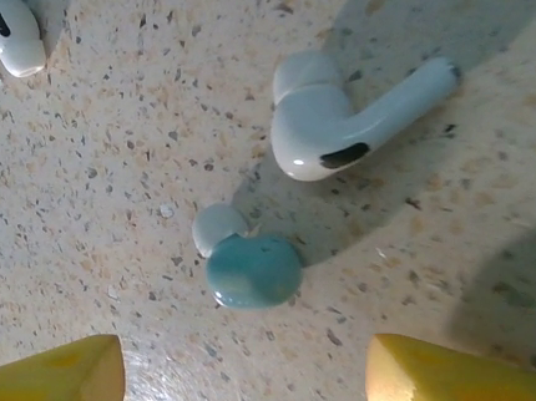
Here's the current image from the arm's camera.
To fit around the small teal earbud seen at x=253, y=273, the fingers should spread 1.9 centimeters.
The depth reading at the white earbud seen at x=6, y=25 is 13.2 centimeters.
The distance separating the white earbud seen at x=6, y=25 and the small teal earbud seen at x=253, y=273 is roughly 9.6 centimeters.
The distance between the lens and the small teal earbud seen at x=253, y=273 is 9.6 centimeters.
